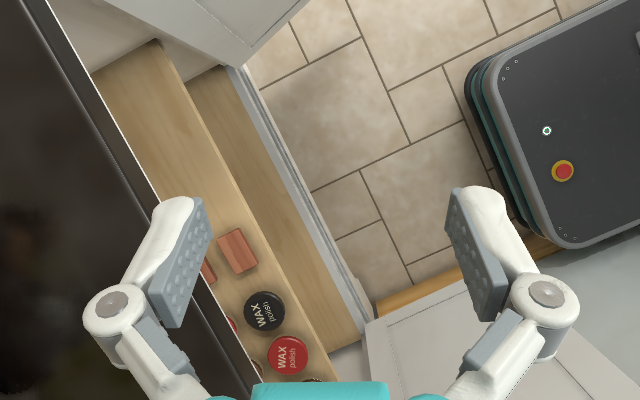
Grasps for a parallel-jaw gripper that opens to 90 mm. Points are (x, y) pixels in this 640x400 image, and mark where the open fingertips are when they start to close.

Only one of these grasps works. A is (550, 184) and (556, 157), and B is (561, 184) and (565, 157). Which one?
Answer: B

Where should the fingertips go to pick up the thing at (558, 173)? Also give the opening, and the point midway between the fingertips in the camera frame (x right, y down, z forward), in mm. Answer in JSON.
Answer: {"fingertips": [[559, 183], [567, 158]], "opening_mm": 58, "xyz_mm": [540, -64, 900]}

